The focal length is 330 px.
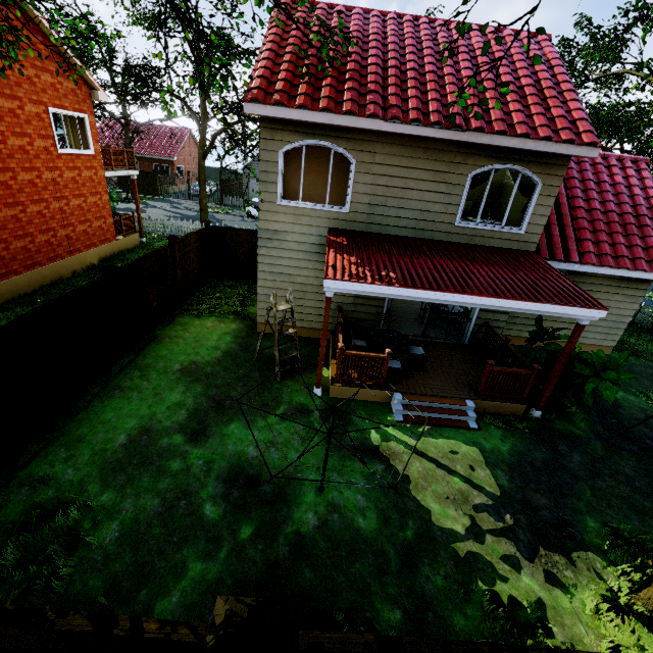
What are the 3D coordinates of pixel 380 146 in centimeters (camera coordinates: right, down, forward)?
(137, -462, 837)

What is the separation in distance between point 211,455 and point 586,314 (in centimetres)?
820

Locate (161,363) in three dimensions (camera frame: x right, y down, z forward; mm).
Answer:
(-4400, 994, 8719)

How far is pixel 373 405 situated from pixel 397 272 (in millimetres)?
3310

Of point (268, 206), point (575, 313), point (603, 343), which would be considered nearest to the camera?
point (575, 313)

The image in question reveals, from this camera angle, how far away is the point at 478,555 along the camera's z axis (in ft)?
17.0

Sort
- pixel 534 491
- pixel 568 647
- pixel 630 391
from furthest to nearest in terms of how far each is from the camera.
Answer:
pixel 630 391 → pixel 534 491 → pixel 568 647

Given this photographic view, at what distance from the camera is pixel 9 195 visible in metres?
10.3

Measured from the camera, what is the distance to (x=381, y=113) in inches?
304

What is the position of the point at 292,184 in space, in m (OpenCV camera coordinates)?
(-1.21, -5.05, 11.59)

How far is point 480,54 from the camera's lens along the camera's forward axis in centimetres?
923

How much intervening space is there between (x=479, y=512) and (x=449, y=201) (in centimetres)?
744

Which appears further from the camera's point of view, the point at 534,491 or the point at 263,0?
the point at 263,0

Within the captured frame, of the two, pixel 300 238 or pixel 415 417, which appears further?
pixel 300 238

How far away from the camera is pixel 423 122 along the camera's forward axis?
7695mm

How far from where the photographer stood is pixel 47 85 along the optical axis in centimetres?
1117

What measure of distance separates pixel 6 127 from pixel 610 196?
19.5 metres

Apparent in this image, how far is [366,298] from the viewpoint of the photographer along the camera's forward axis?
33.6 feet

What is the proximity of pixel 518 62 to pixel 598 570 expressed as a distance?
12.1 metres

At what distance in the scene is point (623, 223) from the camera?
1085 cm

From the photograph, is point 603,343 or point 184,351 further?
point 603,343

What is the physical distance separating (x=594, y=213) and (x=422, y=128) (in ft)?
24.1

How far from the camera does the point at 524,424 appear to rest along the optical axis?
806cm
